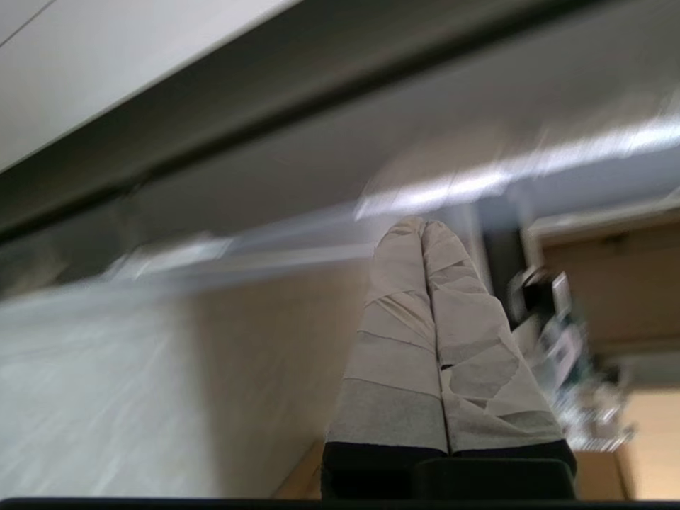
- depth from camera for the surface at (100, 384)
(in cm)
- Around 81.0 centimetres
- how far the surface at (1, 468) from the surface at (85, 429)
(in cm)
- Around 11.1 centimetres
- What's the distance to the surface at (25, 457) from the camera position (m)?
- Around 0.716 metres
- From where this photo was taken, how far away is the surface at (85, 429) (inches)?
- Around 30.9 inches
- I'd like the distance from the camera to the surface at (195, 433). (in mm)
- Around 970 millimetres
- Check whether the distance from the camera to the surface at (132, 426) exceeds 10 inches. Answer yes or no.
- Yes
